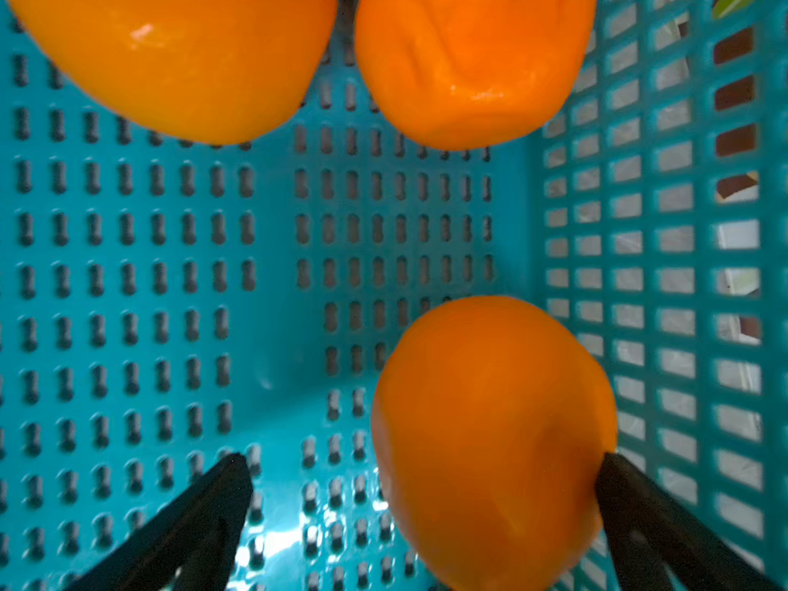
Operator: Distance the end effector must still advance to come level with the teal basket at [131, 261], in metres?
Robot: 0.041 metres along the approach axis.
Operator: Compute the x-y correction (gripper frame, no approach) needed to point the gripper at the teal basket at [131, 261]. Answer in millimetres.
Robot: You'd move 94 millimetres left and 38 millimetres up.
